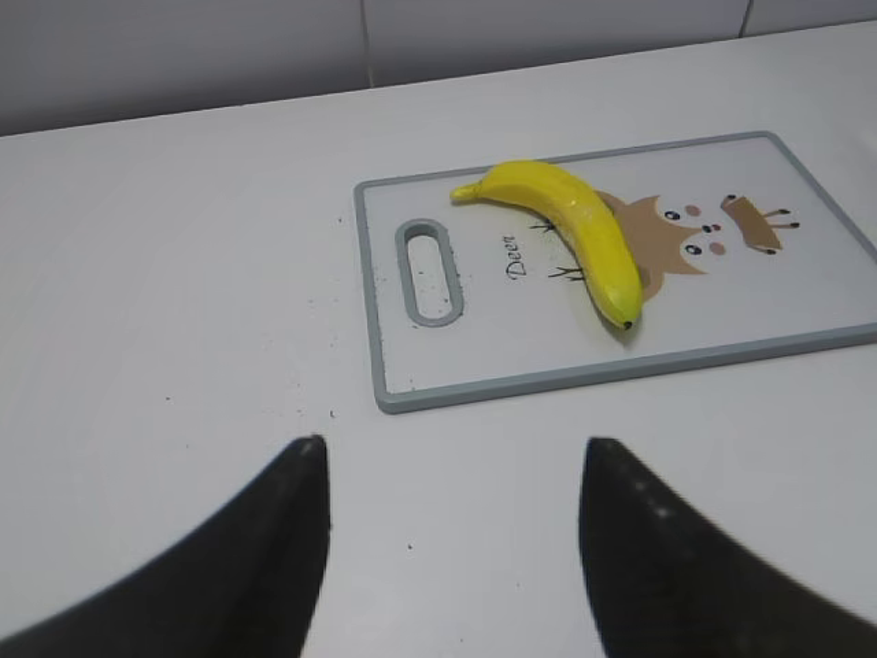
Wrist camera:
Prompt: From the wrist camera, does the banana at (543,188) show up left or right of the gripper?
Response: Right.

Prompt: Say whether the white cutting board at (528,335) is less than 70 cm from the pincer tips. (Y/N)
Response: Y.

